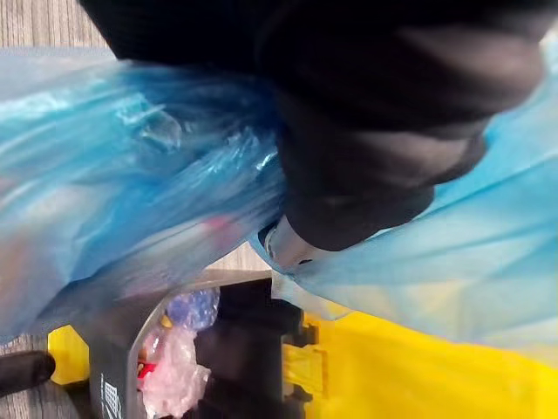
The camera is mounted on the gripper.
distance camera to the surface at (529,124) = 8.1 centimeters
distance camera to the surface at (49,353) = 49.3 centimeters
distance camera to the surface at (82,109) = 6.1 centimeters
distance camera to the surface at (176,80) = 6.5 centimeters
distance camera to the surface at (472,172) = 8.9 centimeters
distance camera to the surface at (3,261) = 7.5 centimeters
